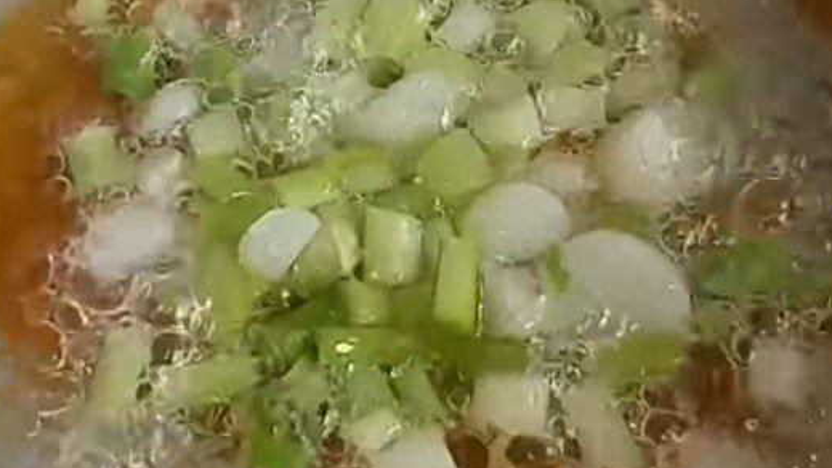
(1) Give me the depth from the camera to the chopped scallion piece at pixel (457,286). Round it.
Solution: Roughly 12 in.
